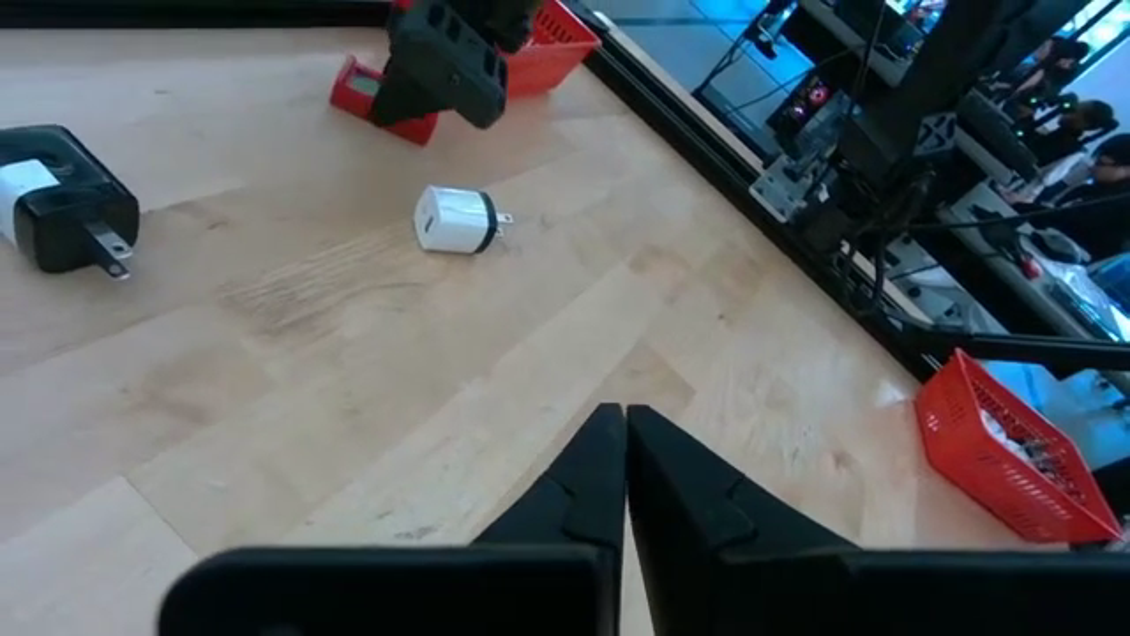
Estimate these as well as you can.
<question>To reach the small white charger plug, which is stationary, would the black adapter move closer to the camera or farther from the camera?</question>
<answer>farther</answer>
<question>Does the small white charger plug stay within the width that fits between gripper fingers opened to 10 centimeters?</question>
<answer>Yep</answer>
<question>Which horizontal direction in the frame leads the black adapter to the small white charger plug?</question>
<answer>right</answer>
